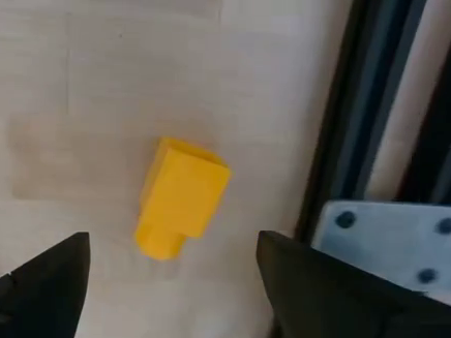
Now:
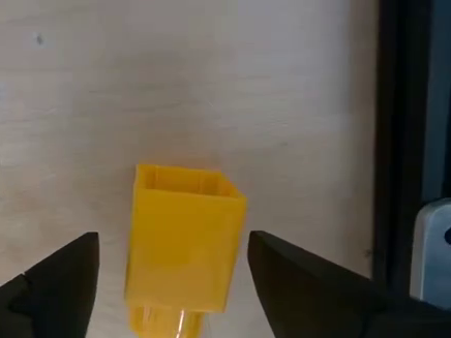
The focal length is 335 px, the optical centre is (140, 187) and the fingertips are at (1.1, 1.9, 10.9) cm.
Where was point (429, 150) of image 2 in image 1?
[340, 166]
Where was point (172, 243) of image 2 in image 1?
[181, 186]
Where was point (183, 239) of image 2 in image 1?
[189, 184]
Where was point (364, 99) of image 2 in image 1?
[312, 124]
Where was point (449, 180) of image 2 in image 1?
[346, 187]
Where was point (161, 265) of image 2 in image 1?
[171, 198]
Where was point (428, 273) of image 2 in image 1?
[322, 241]
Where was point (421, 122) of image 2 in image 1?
[339, 147]
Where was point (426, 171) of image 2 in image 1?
[335, 178]
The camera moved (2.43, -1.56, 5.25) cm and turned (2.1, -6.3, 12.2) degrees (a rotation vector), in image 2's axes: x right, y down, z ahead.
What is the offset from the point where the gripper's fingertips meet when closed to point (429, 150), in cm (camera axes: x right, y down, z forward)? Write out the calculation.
In image 1: (340, 166)
Lens distortion: small
With the camera's turn undone = (340, 166) rotated by (-2.1, 6.3, -12.2) degrees = (384, 128)
Parallax in x = 384 − 429 = -45 px
Pixels from centre = 384 − 140 = 244 px
Depth = (focal length × move right − pixels from centre × move ahead) / parallax = (335 × 2.43 − 244 × 5.25) / (-45) = (814.05 − 1281) / (-45) = -466.95 / (-45) = 10.4 cm
Right of the camera = (x − centre x) × depth / focal length = (429 − 140) × 10.4 / 335 = 9.0 cm
Down from the camera = (y − centre y) × depth / focal length = (150 − 187) × 10.4 / 335 = -1.1 cm
From the fingertips = (right, down, depth) − fingertips = (9.0, -1.1, 10.4) − (1.1, 1.9, 10.9) = (7.9, -3.0, -0.5) cm
Between the fingers? no
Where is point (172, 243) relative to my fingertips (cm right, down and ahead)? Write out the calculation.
In image 1: (181, 186)
Lens distortion: small
With the camera's turn undone = (181, 186) rotated by (-2.1, 6.3, -12.2) degrees = (219, 186)
Parallax in y = 186 − 243 = -57 px
Pixels from centre = 186 − 187 = -1 px
Depth = (focal length × move down − pixels from centre × move ahead) / parallax = (335 × (-1.56) − (-1) × 5.25) / (-57) = (-522.6 − (-5.25)) / (-57) = -517.35 / (-57) = 9.1 cm
Right of the camera = (x − centre x) × depth / focal length = (172 − 140) × 9.1 / 335 = 0.9 cm
Down from the camera = (y − centre y) × depth / focal length = (243 − 187) × 9.1 / 335 = 1.5 cm
From the fingertips = (right, down, depth) − fingertips = (0.9, 1.5, 9.1) − (1.1, 1.9, 10.9) = (-0.2, -0.4, -1.8) cm
Between the fingers? yes
